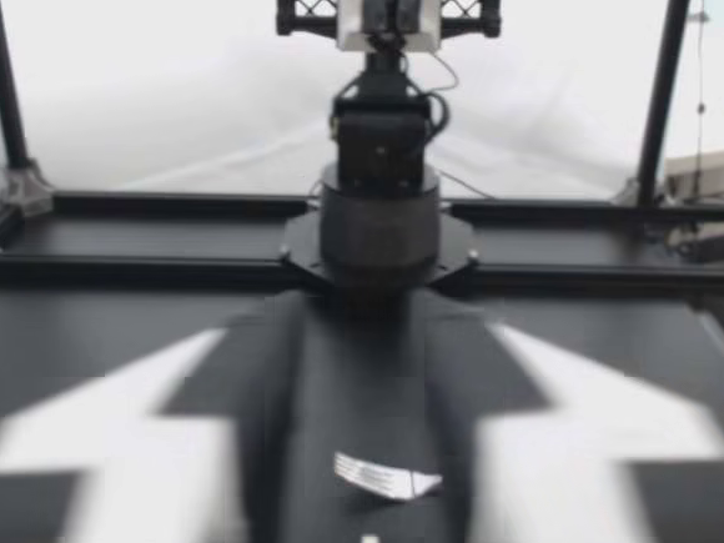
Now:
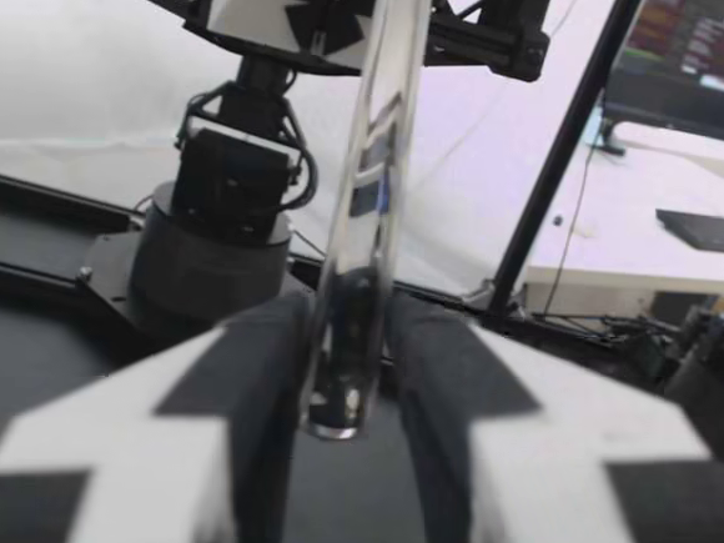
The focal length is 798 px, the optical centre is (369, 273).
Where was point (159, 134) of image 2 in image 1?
[313, 127]
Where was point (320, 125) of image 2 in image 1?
[446, 81]
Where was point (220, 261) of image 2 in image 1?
[386, 215]
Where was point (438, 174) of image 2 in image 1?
[563, 95]
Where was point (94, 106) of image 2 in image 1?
[257, 118]
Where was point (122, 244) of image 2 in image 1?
[307, 222]
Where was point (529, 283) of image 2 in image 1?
[672, 175]
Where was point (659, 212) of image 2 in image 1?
out of view
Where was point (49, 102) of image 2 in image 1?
[222, 125]
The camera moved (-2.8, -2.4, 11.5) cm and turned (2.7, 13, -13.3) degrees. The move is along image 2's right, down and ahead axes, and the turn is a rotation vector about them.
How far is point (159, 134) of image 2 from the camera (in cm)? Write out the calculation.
Same point in image 1: (313, 127)
Lens distortion: small
With the camera's turn undone = (313, 127) rotated by (-2.7, -13, 13.3) degrees = (160, 130)
Shift in y = 130 - 134 = -4 px, too small to triangulate
Depth ≈ 89.2 cm
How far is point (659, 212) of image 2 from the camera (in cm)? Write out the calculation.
Same point in image 1: out of view, so can't triangulate
Depth ≈ 132.6 cm
